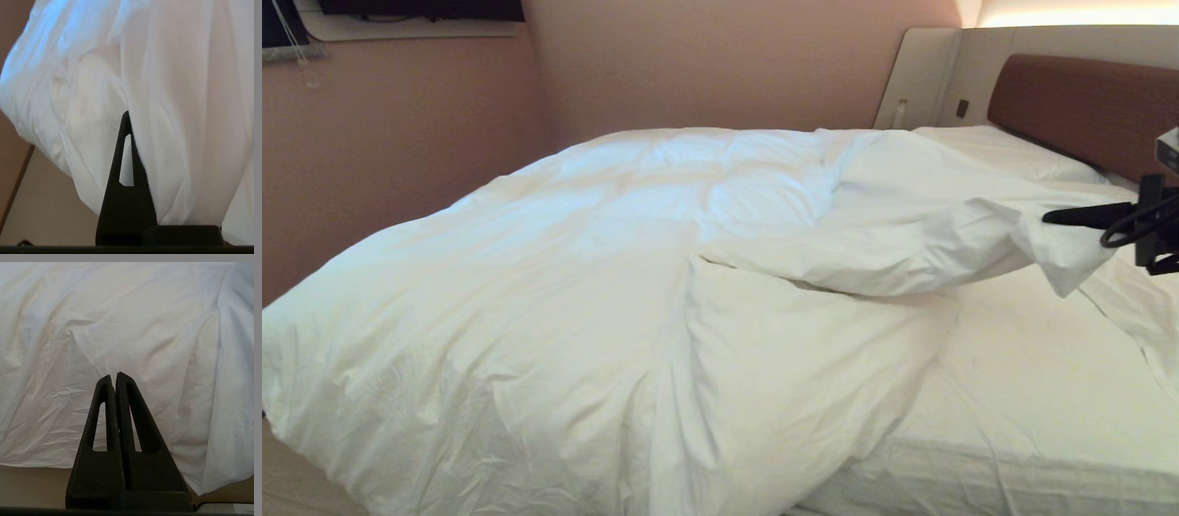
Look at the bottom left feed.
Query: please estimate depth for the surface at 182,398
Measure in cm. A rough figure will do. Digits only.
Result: 45
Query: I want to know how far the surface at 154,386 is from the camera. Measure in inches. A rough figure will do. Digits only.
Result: 17
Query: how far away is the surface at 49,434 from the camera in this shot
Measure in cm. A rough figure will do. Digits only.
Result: 50
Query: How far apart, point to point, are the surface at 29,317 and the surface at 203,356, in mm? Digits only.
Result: 340
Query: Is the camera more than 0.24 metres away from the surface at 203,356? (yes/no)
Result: yes
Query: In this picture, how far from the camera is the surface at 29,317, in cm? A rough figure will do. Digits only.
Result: 44
